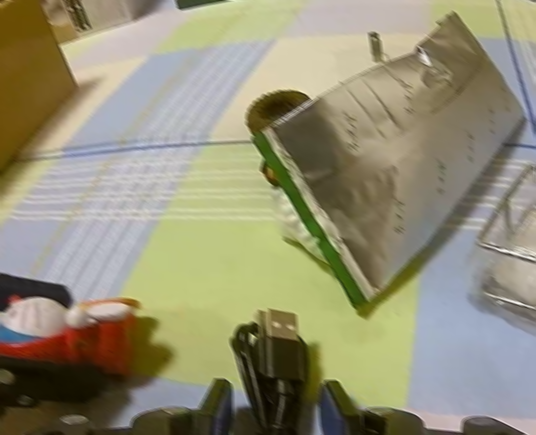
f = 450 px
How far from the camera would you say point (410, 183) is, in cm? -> Its depth is about 19.1 cm.
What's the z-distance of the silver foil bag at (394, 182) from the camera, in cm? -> Somewhere near 18.9 cm.
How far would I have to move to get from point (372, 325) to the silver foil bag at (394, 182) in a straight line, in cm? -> Around 6.1 cm, point to point.
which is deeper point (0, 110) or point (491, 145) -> My answer is point (0, 110).
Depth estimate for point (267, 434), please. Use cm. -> Point (267, 434) sits about 12.6 cm away.
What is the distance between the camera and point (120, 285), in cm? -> Depth: 23.9 cm.
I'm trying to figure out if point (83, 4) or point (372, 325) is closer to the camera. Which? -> It looks like point (372, 325) is nearer.
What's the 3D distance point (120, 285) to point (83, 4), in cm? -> Roughly 53.5 cm.
